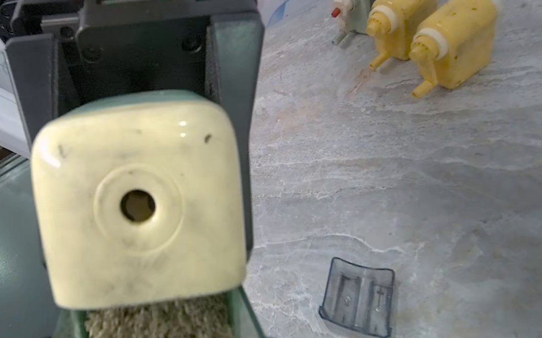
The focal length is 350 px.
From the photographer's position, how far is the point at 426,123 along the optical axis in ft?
1.549

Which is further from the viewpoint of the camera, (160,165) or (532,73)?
(532,73)

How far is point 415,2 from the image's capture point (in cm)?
47.2

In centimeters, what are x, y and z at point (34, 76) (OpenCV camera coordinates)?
(-8.0, -3.0, 10.1)

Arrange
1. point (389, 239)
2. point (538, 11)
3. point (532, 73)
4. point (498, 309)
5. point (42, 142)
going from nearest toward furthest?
point (42, 142)
point (498, 309)
point (389, 239)
point (532, 73)
point (538, 11)

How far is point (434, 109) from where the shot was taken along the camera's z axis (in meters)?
0.479

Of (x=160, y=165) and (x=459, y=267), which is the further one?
(x=459, y=267)

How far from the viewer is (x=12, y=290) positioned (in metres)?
0.503

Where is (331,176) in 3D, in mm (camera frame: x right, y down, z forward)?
(65, 8, 467)

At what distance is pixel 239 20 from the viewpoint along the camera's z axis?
12.5 cm

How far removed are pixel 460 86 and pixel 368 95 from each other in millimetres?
94

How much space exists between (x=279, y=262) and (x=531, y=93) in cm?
31.0

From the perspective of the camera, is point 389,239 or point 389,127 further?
point 389,127

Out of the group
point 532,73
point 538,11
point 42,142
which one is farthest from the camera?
point 538,11

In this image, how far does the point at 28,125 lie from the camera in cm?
9.7

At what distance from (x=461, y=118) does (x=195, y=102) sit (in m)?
0.439

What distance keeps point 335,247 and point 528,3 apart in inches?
14.39

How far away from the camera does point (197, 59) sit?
0.136 m

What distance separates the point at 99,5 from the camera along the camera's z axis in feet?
0.391

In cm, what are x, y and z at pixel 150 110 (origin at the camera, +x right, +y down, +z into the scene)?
(-2.9, -1.3, 7.8)

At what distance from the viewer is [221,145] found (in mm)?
82

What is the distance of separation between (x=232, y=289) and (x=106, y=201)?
0.041 m
